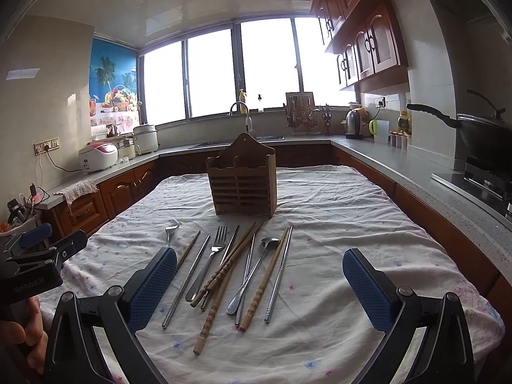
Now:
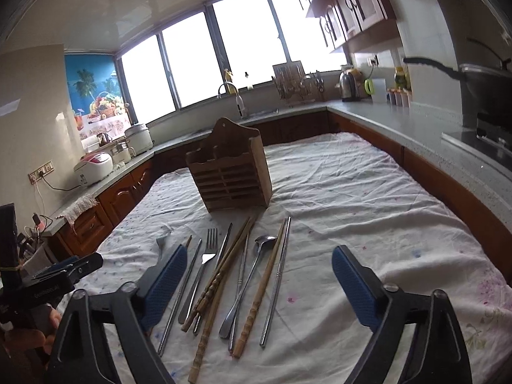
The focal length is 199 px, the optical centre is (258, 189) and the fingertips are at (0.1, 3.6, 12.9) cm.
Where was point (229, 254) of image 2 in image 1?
[237, 248]
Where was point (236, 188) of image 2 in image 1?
[247, 196]
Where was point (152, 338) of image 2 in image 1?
[156, 312]
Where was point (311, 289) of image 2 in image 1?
[308, 281]
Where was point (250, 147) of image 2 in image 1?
[267, 162]
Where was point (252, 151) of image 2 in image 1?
[268, 165]
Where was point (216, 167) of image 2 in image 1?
[233, 175]
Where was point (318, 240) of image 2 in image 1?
[315, 246]
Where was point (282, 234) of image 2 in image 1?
[285, 239]
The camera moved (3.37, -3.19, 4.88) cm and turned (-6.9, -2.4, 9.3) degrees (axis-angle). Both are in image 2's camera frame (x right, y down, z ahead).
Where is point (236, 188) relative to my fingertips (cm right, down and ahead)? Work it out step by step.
Same point in image 1: (247, 196)
Lens distortion: small
Without the rotation = (247, 196) rotated by (6.9, 2.4, -9.3) degrees = (255, 173)
Disparity in x = 255 - 236 = 19 px
Pixels from centre = 255 - 258 = -3 px
Depth = (focal length × move right - pixels from centre × move ahead) / disparity = (199 × 3.37 - (-3) × 4.88) / 19 = (670.63 - (-14.64)) / 19 = 685.27 / 19 = 36.1 cm
Right of the camera = (x - centre x) × depth / focal length = (236 - 258) × 36.1 / 199 = -4.0 cm
Down from the camera = (y - centre y) × depth / focal length = (188 - 189) × 36.1 / 199 = -0.2 cm
From the fingertips = (right, down, depth) - fingertips = (-4.0, -0.2, 36.1) - (0.1, 3.6, 12.9) = (-4.1, -3.8, 23.2) cm
Is that point where the fingertips would close? no
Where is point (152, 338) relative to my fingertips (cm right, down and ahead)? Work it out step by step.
Same point in image 1: (156, 312)
Lens distortion: too large to triangulate
Depth by eye ≈ 16.2 cm
Right of the camera ≈ -12.6 cm
Down from the camera ≈ 17.7 cm
From the fingertips = (right, down, depth) - fingertips = (-12.6, 17.7, 16.2) - (0.1, 3.6, 12.9) = (-12.7, 14.1, 3.3) cm
Is that point where the fingertips would close? no
